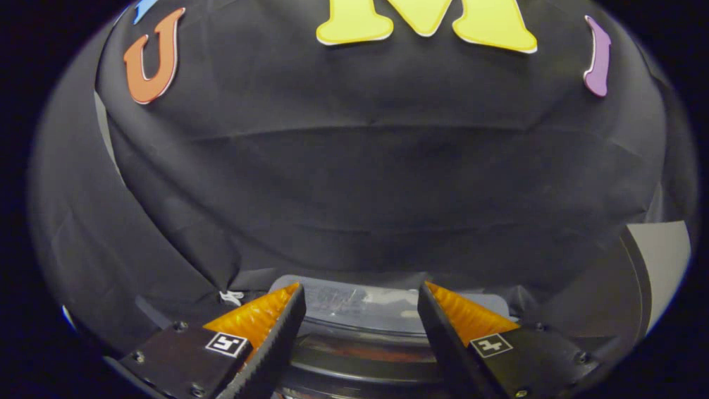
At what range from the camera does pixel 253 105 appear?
0.282m

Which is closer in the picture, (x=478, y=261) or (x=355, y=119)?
(x=355, y=119)

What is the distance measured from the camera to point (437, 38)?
17.6 centimetres

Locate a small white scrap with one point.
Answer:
(232, 298)

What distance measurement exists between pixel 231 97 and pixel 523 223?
22.79 inches

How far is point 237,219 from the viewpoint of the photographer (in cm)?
51.3

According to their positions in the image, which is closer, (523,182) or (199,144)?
(523,182)

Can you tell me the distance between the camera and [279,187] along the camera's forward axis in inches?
15.86

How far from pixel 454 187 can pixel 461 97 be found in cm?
16.3

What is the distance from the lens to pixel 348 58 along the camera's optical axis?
0.217 meters

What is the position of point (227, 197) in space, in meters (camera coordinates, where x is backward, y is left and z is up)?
(-0.459, 0.288, 0.005)

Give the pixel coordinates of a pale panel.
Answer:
[667, 254]

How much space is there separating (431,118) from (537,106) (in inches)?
6.27

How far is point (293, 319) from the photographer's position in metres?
0.112

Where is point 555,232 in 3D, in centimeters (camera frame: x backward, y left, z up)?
(-35.3, -44.8, -8.7)

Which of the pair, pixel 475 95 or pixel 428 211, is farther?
pixel 428 211

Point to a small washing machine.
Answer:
[360,366]

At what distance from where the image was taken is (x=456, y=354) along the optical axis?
6.4 centimetres

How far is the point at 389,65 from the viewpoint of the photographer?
8.56 inches

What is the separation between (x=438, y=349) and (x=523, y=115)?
1.035 feet
